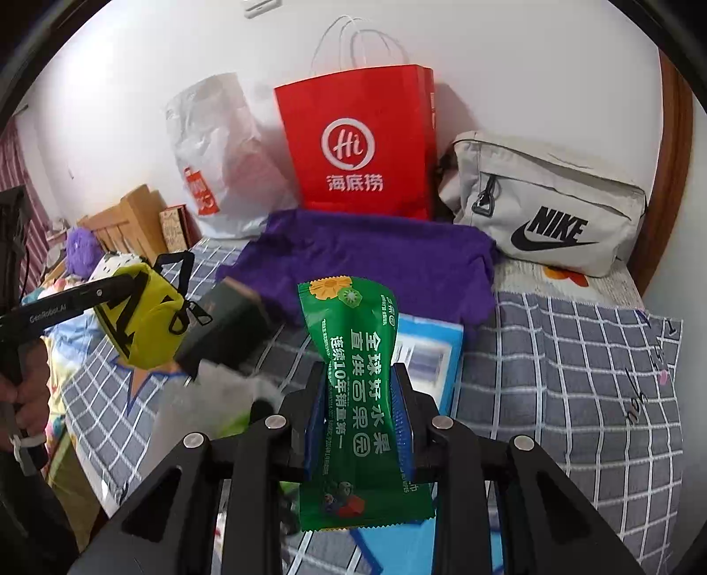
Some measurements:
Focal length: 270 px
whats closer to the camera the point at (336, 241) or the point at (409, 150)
the point at (409, 150)
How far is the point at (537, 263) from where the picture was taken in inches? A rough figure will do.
about 14 in
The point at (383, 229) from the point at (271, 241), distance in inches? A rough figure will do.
about 7 in
